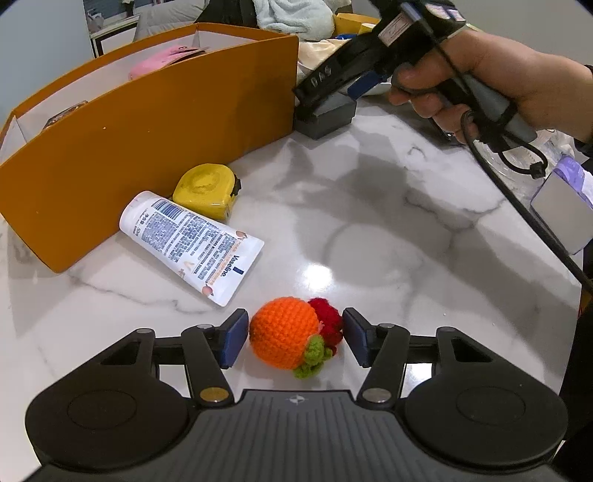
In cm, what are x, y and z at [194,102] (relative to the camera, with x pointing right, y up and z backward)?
(-7.5, 10.8, -17.3)

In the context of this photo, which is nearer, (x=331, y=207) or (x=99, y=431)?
(x=99, y=431)

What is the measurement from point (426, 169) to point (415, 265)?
12.6 cm

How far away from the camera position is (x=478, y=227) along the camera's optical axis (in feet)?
0.726

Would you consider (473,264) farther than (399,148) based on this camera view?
No

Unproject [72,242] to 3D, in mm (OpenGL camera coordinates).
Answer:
(-174, 6, -163)

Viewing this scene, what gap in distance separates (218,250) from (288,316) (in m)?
0.077

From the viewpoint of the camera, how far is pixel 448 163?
0.899 feet

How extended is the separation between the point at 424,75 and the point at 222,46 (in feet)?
0.818

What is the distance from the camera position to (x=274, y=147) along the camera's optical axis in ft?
0.860

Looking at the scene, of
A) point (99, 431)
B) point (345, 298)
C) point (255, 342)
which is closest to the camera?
point (99, 431)

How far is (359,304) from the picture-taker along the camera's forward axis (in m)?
0.175

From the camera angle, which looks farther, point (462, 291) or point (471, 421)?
point (462, 291)

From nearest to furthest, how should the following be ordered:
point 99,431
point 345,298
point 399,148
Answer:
point 99,431 < point 345,298 < point 399,148

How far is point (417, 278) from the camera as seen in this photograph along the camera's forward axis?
0.616 ft

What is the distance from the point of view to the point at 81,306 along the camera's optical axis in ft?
0.516

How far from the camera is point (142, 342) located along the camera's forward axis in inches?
3.19

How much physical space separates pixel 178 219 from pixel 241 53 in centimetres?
13.3

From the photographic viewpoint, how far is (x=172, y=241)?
0.563 ft

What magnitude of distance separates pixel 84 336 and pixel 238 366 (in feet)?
0.379

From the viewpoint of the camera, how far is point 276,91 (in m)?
0.221

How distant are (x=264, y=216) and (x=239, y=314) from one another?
10.0 cm

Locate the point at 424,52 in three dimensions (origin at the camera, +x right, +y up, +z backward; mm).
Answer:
(85, 132, -136)
